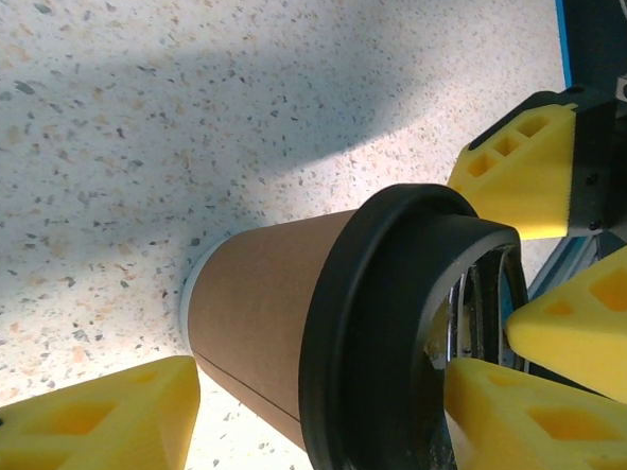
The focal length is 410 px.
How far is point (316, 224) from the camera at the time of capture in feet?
0.403

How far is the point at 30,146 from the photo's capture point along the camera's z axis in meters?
0.125

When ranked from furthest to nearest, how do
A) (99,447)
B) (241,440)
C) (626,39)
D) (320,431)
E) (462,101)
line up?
(626,39) → (462,101) → (241,440) → (320,431) → (99,447)

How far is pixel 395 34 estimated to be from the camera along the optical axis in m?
0.257

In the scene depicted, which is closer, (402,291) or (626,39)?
(402,291)

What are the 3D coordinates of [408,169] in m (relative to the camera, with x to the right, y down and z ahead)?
(0.062, -0.043, 0.267)

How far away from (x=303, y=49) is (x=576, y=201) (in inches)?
5.59

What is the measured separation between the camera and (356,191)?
0.759ft

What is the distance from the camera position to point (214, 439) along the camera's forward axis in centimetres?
16.9

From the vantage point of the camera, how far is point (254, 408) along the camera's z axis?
0.123 metres

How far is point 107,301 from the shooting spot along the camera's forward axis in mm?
141

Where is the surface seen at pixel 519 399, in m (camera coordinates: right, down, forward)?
(0.035, 0.028, 0.070)

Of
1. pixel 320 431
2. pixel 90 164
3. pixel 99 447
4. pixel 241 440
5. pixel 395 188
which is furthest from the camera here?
pixel 241 440

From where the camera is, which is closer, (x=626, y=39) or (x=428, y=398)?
(x=428, y=398)

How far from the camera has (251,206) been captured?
0.597 feet

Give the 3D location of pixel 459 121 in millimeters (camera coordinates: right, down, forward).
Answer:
(113, -88, 316)

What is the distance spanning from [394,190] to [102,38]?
113mm

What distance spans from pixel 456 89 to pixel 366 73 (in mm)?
111

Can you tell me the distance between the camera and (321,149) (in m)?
0.212

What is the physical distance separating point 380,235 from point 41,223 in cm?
10.5

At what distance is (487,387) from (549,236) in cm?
12.7

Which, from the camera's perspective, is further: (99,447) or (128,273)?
(128,273)

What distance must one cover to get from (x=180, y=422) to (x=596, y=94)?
0.572 feet
